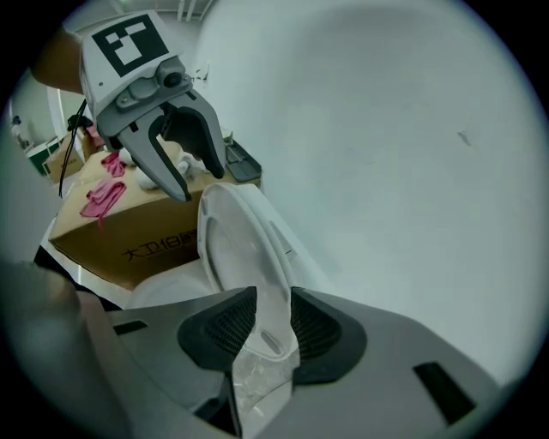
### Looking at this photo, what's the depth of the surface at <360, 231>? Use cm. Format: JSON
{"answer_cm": 25.9}

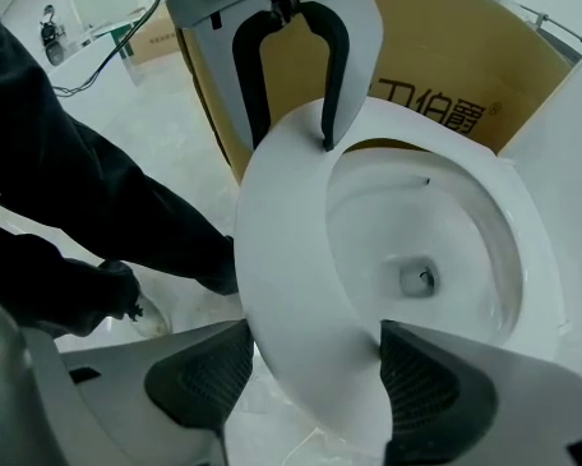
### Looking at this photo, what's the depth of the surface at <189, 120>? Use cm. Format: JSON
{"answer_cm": 102.7}

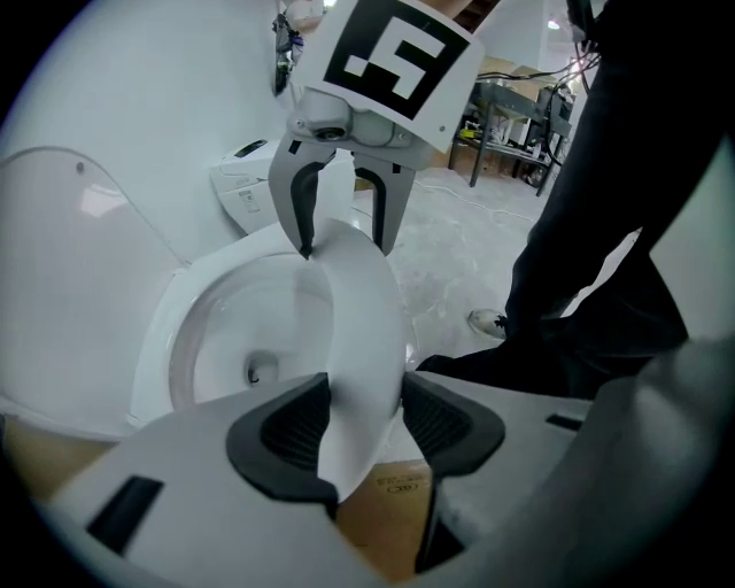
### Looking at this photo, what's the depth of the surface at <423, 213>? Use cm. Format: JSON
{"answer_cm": 103.9}

